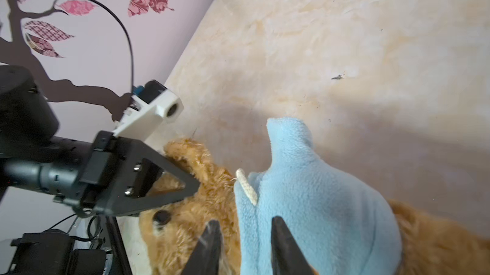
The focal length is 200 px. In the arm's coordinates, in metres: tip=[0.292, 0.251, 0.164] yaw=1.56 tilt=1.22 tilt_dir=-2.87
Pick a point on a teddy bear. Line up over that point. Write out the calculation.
Teddy bear: at (383, 253)
Going straight down, the gripper lands at: (340, 254)
Offset right in the picture: about 0.044 m
Offset up in the picture: about -0.006 m
Picture right, in the arm's axes = (cos(yaw), sin(yaw)) = (cos(1.56), sin(1.56)) = (0.011, 1.000)
Picture up, in the arm's axes = (-sin(yaw), cos(yaw)) = (-1.000, 0.011)
Move = offset right * picture right + offset up * picture up = 0.044 * (0.011, 1.000) + (-0.006) * (-1.000, 0.011) = (0.006, 0.044) m
Target = tip + move = (0.292, 0.251) + (0.006, 0.044) = (0.298, 0.295) m
Length of the move = sqrt(0.006^2 + 0.044^2) = 0.044 m
Lined up before moving (within 0.02 m)? 0.044 >= 0.02, so no
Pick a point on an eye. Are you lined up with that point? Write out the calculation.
Eye: at (162, 216)
Going straight down, the gripper lands at: (340, 254)
Offset right in the picture: about -0.129 m
Offset up in the picture: about 0.030 m
Picture right, in the arm's axes = (cos(yaw), sin(yaw)) = (cos(1.56), sin(1.56)) = (0.011, 1.000)
Picture up, in the arm's axes = (-sin(yaw), cos(yaw)) = (-1.000, 0.011)
Move = offset right * picture right + offset up * picture up = -0.129 * (0.011, 1.000) + 0.030 * (-1.000, 0.011) = (-0.031, -0.129) m
Target = tip + move = (0.292, 0.251) + (-0.031, -0.129) = (0.261, 0.122) m
Length of the move = sqrt((-0.031)^2 + (-0.129)^2) = 0.133 m
Lined up (within 0.02 m)? 0.133 >= 0.02, so no
